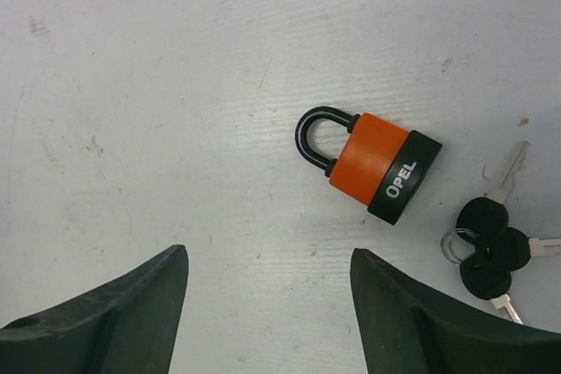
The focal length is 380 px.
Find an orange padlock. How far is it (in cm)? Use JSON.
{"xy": [379, 169], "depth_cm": 18.5}
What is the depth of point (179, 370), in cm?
28.6
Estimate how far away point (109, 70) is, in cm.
26.0
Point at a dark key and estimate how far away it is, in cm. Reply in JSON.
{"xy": [486, 278], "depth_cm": 19.2}
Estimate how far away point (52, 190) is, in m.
0.301
